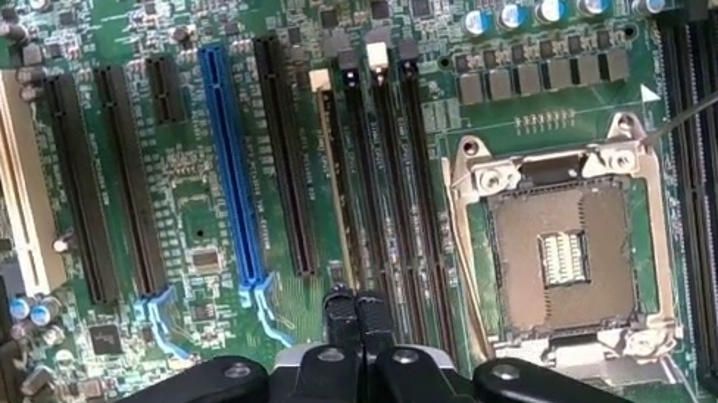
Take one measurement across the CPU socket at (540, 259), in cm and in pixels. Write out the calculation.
Physical span ≈ 7.6 cm
Edges: (461, 270), (666, 243)
Span in the image = √((666 − 461)² + (270 − 243)²) = 207 px
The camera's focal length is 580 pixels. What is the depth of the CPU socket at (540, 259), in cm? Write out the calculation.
Depth = focal length × physical span ÷ span in the image = 580 × 7.6 ÷ 207 = 21.3 cm
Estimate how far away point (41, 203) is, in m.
0.22
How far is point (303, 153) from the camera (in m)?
0.22
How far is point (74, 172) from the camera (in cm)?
22.1
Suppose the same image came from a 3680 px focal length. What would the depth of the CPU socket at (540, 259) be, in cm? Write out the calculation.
Depth = focal length × physical span ÷ span in the image = 3680 × 7.6 ÷ 207 = 135.1 cm
